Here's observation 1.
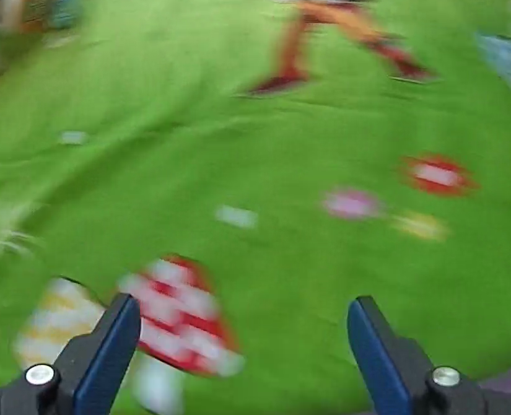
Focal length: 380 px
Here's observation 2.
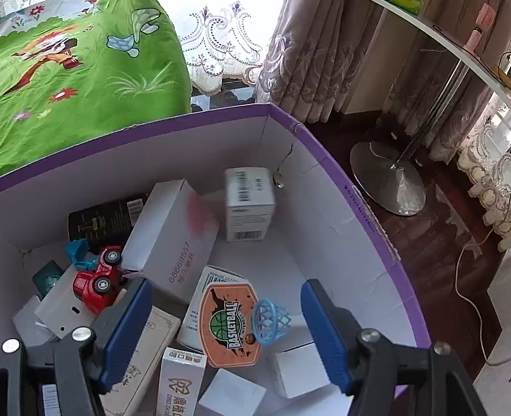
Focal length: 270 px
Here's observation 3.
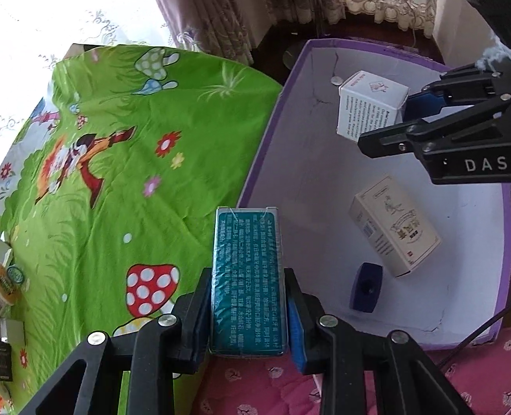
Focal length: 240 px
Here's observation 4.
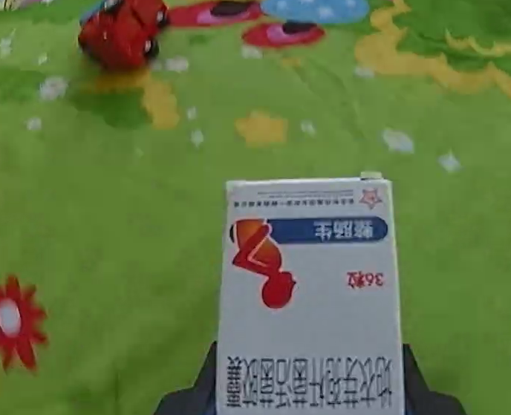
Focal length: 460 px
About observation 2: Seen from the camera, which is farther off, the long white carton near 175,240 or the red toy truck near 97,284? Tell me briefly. It would be the long white carton.
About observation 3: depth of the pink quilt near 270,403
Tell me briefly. 16.3 cm or so.
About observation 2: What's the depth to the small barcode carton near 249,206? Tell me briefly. Its depth is about 21.4 cm.
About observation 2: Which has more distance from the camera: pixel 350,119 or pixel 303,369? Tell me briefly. Pixel 350,119 is further.
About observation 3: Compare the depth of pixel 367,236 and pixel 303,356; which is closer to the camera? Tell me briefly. It looks like pixel 303,356 is nearer.
